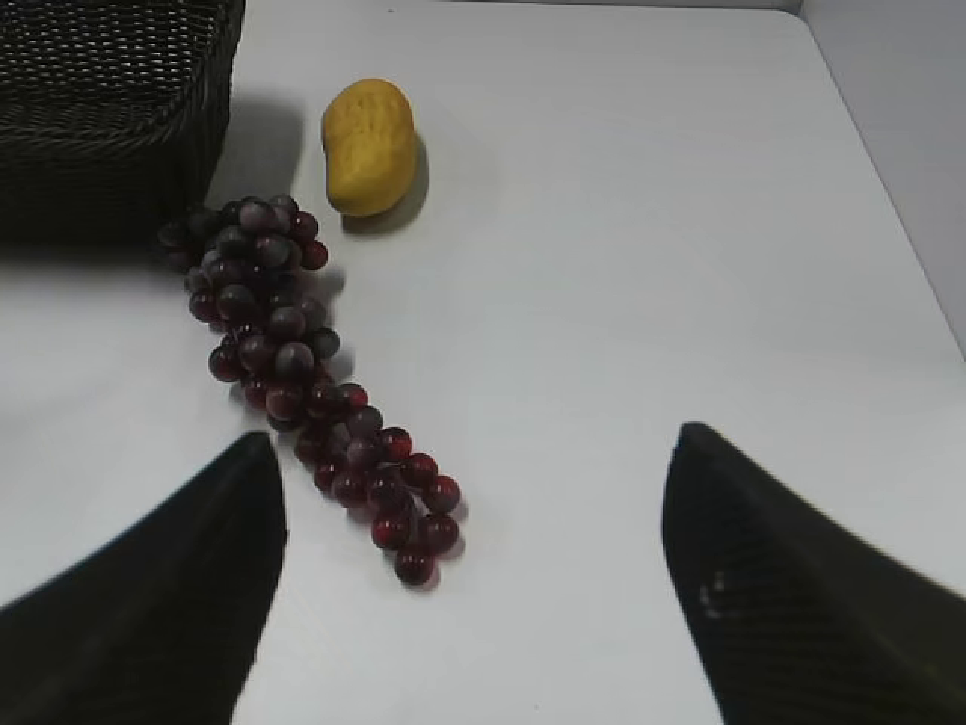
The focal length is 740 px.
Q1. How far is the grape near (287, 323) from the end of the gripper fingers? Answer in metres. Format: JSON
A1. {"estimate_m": 0.261}

